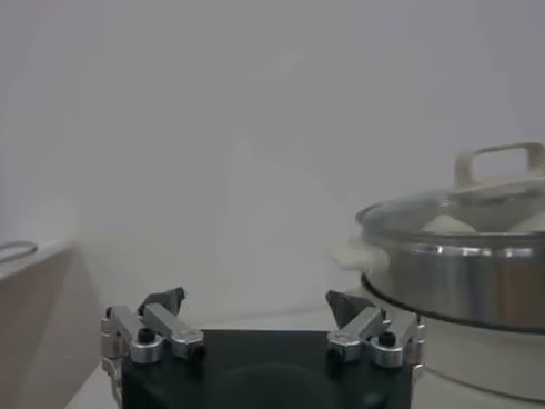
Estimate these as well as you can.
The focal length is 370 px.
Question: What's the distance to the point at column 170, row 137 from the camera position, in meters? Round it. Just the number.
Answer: 0.68

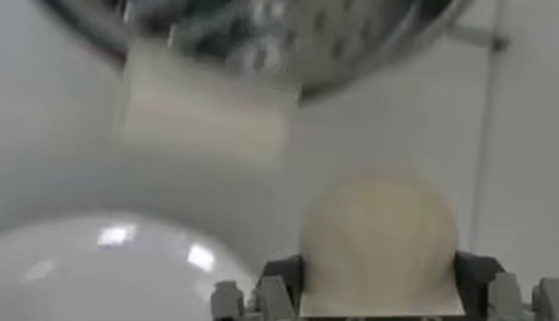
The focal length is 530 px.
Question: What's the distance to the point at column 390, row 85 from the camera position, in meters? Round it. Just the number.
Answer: 0.51

